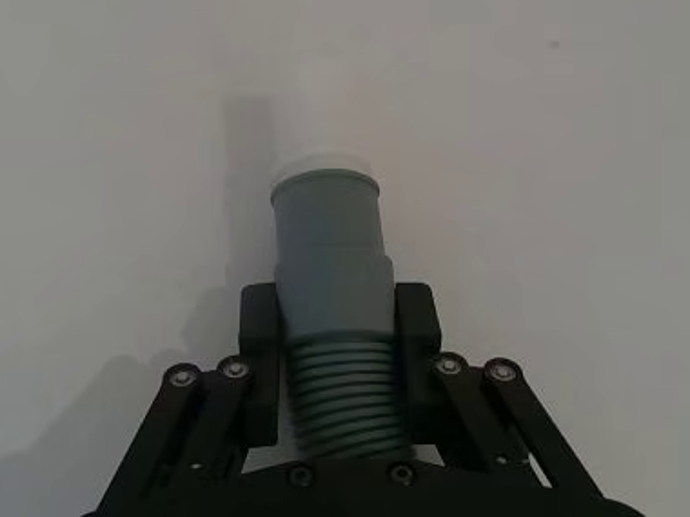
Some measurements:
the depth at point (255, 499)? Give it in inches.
approximately 4.3 in
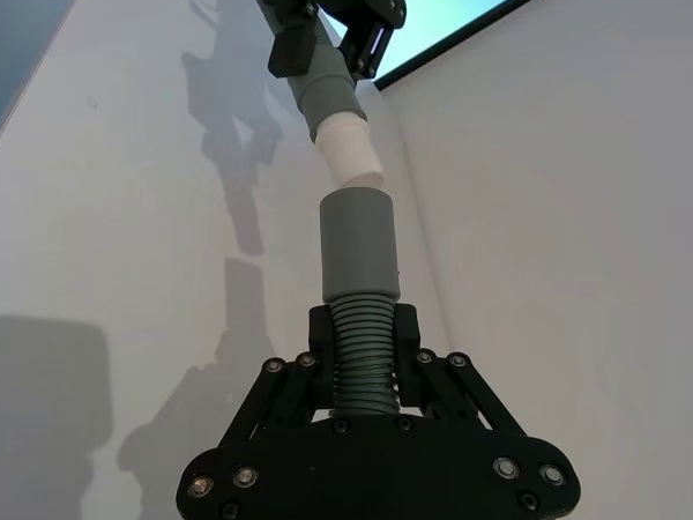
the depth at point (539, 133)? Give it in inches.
approximately 24.3 in
